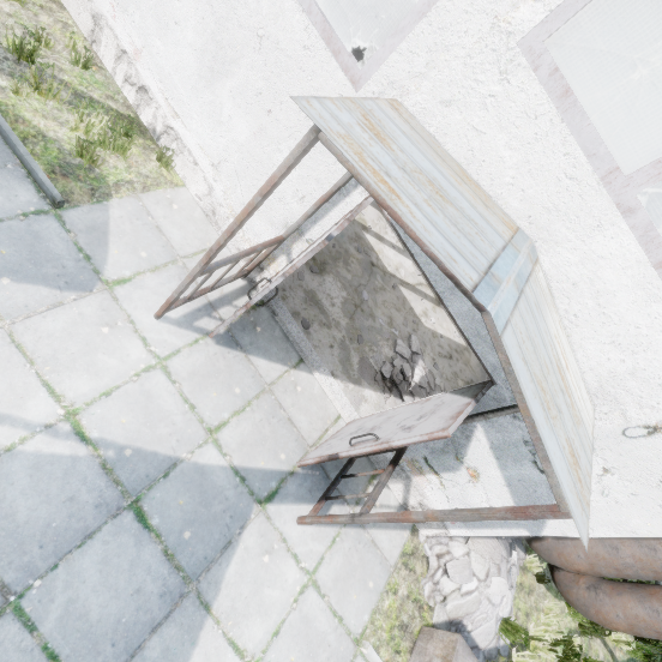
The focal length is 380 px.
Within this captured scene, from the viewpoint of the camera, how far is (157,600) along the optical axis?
11.1 ft

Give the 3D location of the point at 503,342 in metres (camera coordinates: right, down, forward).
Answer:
(0.97, 0.06, 2.24)

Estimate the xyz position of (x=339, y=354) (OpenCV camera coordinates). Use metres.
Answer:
(0.12, 0.36, 6.00)

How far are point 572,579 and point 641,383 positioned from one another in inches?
158

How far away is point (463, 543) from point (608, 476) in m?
2.77

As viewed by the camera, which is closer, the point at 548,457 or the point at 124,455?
the point at 548,457

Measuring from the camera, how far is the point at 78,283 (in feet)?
12.8

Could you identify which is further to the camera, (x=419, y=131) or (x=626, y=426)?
(x=626, y=426)

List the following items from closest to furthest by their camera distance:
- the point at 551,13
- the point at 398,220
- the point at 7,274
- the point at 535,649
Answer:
the point at 398,220 → the point at 551,13 → the point at 7,274 → the point at 535,649

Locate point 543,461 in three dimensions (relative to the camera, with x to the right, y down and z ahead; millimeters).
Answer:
(1332, 819, 2504)

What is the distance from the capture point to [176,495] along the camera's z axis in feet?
12.4

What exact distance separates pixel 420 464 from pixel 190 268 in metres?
4.01

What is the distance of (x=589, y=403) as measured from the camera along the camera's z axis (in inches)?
141

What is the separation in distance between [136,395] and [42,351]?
93 centimetres

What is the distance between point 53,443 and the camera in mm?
3271

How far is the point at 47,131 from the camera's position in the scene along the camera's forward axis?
14.0ft

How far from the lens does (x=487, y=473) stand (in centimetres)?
473

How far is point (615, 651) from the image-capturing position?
833 centimetres

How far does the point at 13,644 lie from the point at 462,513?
3473mm

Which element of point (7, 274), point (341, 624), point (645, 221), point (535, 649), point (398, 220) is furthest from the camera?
point (535, 649)

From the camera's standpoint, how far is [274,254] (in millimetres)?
5014

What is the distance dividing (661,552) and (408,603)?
3.00 metres

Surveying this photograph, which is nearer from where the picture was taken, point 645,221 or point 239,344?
point 645,221
